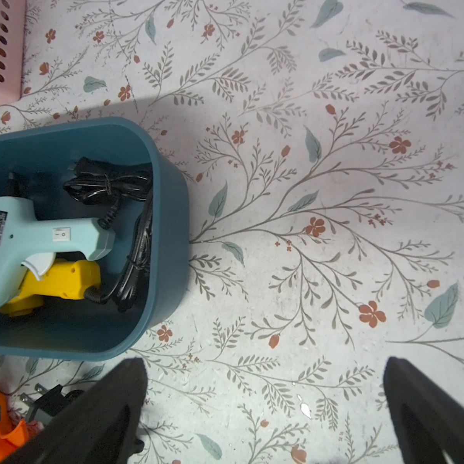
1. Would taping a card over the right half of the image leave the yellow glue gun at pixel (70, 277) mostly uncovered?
yes
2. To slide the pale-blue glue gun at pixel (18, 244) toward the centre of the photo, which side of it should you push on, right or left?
left
